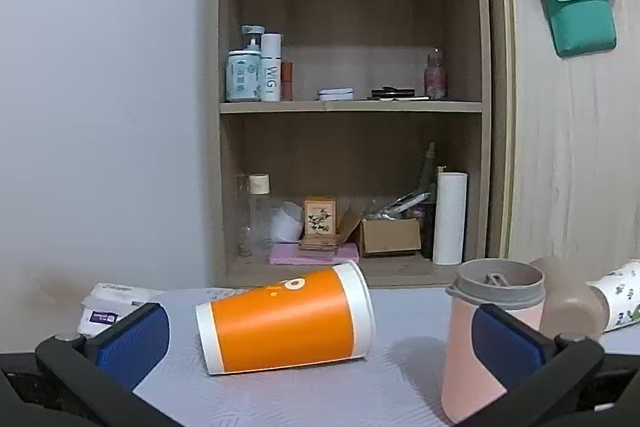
To grasp the orange cup seen at (317, 316), the gripper must open about 68 millimeters.
Lengthwise, the orange cup seen at (317, 316) comes in at around 134 millimeters.
For the light patterned cloth seen at (381, 394) versus the pink cup seen at (462, 397), closer to the camera is the pink cup.
